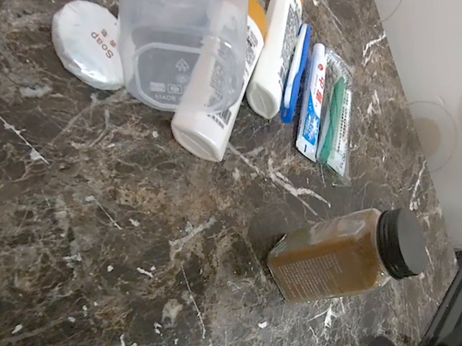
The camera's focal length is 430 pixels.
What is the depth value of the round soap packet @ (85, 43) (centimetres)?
About 23.2 cm from the camera.
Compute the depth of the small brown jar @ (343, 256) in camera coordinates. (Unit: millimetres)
284 mm.
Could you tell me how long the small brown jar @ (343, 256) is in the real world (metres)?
It's 0.111 m long.
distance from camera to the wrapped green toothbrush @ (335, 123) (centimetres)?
It's about 40.7 cm away.
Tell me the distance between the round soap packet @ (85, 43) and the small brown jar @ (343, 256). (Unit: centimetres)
Somewhere around 19.0 cm.
